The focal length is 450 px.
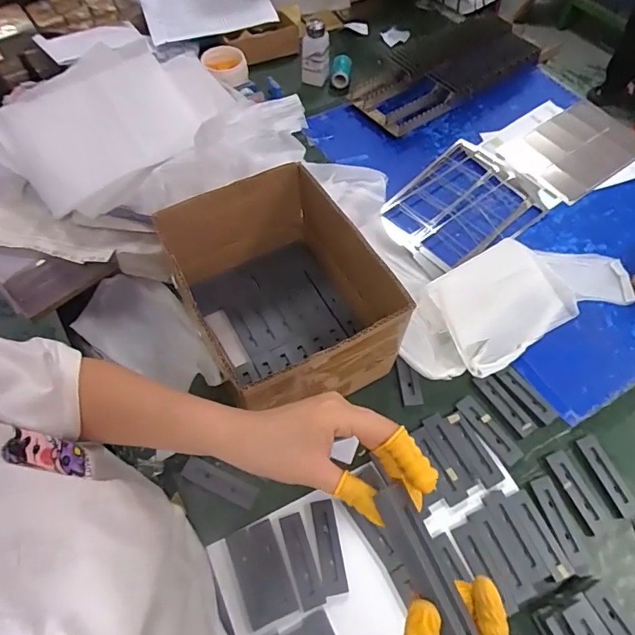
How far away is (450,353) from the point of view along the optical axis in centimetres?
72.1

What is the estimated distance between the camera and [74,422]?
38.9 cm

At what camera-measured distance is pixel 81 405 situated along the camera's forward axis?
0.393 m

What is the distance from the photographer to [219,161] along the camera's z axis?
0.675 meters

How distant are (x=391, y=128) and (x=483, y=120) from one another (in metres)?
0.222

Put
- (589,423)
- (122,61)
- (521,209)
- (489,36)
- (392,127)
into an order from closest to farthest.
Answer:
(589,423), (122,61), (521,209), (392,127), (489,36)

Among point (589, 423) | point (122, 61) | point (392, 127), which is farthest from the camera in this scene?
point (392, 127)

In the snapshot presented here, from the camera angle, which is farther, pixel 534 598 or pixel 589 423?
pixel 589 423

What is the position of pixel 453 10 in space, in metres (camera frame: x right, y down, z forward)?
(0.367, -0.832, 1.211)

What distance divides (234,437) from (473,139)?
3.003ft

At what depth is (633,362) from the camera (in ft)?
2.340

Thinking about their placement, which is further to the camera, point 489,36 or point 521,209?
point 489,36

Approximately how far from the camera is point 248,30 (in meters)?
1.033

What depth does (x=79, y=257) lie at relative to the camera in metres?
0.668

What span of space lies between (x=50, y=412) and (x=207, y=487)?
30.3 centimetres

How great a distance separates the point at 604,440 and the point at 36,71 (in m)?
1.292

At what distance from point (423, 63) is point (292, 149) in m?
0.543

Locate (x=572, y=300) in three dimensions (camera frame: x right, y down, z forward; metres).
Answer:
(0.432, -0.029, 0.757)

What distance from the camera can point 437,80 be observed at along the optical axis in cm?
98.2

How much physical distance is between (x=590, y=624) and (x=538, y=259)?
536 millimetres

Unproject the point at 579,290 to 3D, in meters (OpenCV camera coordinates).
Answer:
(0.449, -0.046, 0.767)

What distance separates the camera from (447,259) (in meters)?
0.818

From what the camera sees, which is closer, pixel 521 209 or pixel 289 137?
pixel 289 137
